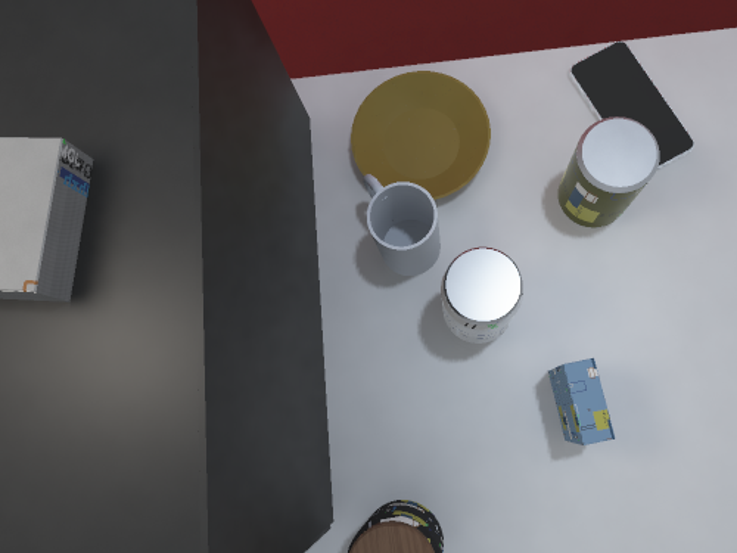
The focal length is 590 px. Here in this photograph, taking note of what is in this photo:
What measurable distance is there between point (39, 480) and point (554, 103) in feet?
1.95

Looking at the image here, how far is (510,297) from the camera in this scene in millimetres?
493

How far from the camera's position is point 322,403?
60.1cm

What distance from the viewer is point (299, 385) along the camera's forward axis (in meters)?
0.52

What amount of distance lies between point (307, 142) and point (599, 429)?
0.43 m

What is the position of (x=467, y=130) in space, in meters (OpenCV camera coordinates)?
(0.111, -0.162, 0.659)

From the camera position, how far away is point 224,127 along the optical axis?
0.41 metres

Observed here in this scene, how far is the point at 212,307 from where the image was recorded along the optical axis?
0.35 m

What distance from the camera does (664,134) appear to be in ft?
2.06

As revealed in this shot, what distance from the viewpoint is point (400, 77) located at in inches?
26.34

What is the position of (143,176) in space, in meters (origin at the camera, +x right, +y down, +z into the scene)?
(-0.132, -0.059, 0.361)

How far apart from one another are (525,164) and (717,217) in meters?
0.21

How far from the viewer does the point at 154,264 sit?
348 mm

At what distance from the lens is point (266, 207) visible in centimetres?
48.2

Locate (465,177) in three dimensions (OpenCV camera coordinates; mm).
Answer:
(104, -106, 635)
